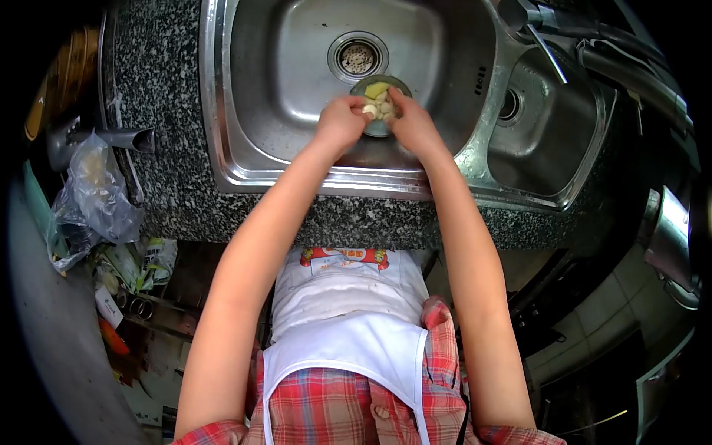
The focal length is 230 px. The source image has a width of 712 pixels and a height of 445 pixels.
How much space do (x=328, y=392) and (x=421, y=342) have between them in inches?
4.91

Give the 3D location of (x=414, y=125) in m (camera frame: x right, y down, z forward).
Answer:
(0.073, -0.141, 0.276)

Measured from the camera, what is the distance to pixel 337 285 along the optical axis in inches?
15.49

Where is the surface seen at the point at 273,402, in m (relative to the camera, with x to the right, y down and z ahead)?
(-0.073, 0.145, 0.144)

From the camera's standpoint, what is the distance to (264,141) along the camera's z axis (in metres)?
0.29

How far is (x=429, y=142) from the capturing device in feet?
0.88

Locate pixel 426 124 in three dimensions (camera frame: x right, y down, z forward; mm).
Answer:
(89, -143, 274)

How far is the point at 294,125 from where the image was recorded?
0.37 metres

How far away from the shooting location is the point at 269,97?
0.33 metres

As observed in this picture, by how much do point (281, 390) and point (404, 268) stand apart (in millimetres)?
352

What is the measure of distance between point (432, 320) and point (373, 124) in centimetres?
33.4

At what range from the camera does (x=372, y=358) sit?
0.17m

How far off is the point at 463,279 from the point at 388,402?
170 mm

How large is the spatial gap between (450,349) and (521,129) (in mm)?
517

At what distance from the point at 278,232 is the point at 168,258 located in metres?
0.95

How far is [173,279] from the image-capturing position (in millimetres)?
720

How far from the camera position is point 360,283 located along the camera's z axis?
0.40 metres

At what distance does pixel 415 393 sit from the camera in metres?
0.16

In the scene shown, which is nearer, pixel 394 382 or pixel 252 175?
pixel 394 382
